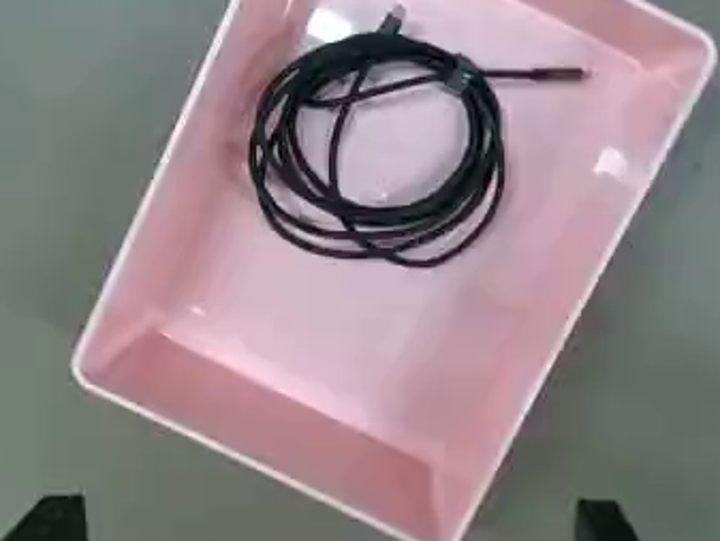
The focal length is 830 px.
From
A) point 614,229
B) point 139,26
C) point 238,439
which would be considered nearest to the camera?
point 614,229

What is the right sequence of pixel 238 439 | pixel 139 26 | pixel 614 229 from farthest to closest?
pixel 139 26 > pixel 238 439 > pixel 614 229

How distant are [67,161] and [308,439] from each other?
243mm

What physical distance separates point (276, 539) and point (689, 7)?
1.477 feet

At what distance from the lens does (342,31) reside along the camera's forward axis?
52.7 centimetres

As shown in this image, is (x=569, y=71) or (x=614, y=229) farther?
(x=569, y=71)

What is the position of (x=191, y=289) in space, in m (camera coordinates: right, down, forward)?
(-0.114, 0.013, 0.566)

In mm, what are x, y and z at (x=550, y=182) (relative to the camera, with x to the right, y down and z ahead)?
(124, -57, 535)

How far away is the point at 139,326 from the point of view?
55.0 centimetres

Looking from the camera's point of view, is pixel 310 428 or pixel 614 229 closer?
pixel 614 229

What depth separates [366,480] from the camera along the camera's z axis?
516mm

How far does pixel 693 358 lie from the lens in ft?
1.798

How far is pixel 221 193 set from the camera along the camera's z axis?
55.3cm

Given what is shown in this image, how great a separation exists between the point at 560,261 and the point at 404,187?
4.38 inches

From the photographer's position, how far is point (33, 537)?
0.409 ft

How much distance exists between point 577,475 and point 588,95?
0.256 metres

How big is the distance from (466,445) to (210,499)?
0.189m

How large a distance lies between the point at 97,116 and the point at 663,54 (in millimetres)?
358

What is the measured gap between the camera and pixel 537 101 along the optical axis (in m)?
0.527

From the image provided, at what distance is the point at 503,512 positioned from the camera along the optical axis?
1.891ft

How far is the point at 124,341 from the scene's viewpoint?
1.731ft

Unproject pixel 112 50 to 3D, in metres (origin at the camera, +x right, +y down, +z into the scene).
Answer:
(-0.161, -0.144, 0.538)
